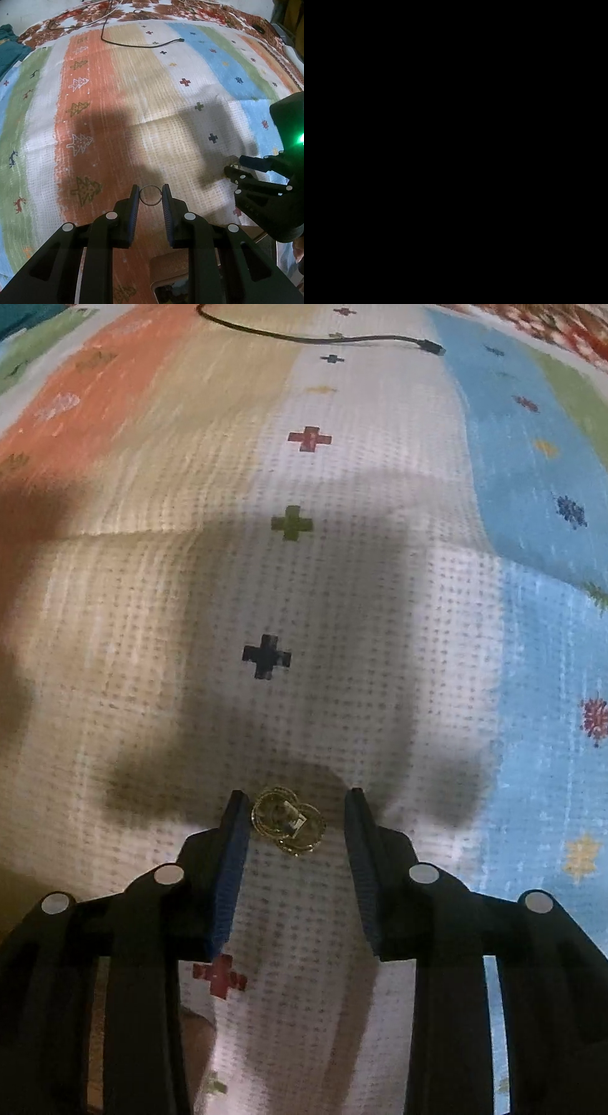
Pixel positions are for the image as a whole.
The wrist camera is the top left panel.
Estimate the distance from the camera to the wooden box @ (171, 264). In centimeters, please.
=> About 13.1 cm.
When you look at this photo, can you tell me which of the two, the striped cloth @ (105, 121) or the spot at (119, 53), is positioned farther away from the camera that took it?
=> The spot at (119, 53).
Please report the distance between the lens and the spot at (272, 173). In centimeters, please.
=> About 18.4 cm.
What is the distance between the camera and the spot at (229, 93), in centimeters?
=> About 23.4 cm.
Which is further off, the spot at (76, 217) or the spot at (122, 64)?
=> The spot at (122, 64).
What distance separates the spot at (209, 220) from the camera, in centimeters?
=> About 16.2 cm.
